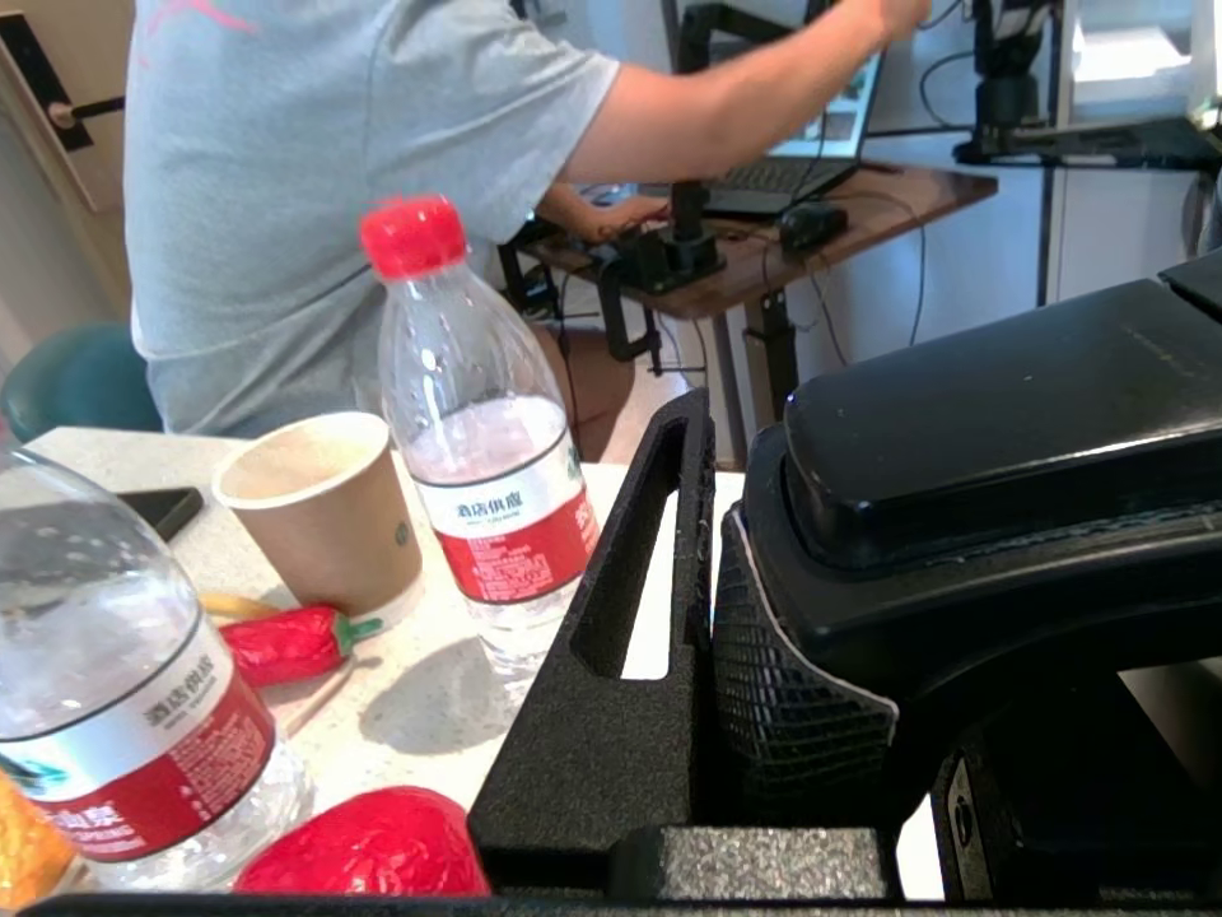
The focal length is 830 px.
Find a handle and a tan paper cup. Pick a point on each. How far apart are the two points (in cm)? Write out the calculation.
Handle: at (65, 116), depth ≈ 159.6 cm
Tan paper cup: at (321, 508), depth ≈ 37.1 cm
Offset across the image ≈ 132.2 cm
Depth offset = 159.6 - 37.1 = 122.5 cm
Total distance = sqrt(offset across the image^2 + depth offset^2) = sqrt(132.2^2 + 122.5^2) = 180.2 cm
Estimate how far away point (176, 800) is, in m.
0.25
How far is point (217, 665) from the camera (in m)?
0.26
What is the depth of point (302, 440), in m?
0.42
